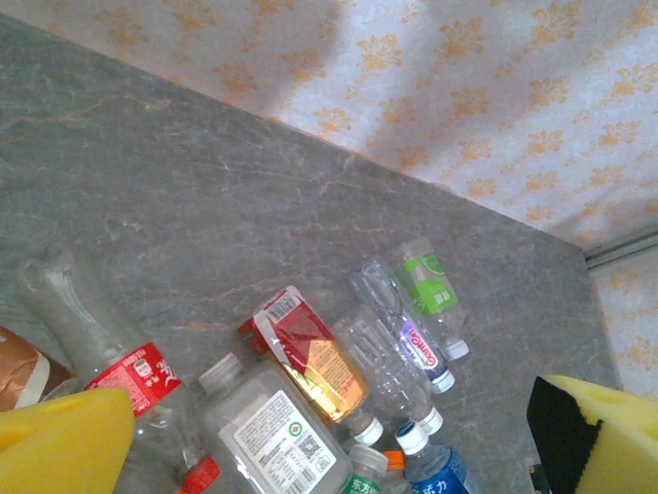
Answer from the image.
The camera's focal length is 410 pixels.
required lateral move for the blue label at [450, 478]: Right
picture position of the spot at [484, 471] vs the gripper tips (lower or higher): Lower
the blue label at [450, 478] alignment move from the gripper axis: Right by 4.9 in, down by 12.4 in
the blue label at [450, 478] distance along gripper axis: 7.8 in
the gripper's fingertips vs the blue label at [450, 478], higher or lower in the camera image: Higher
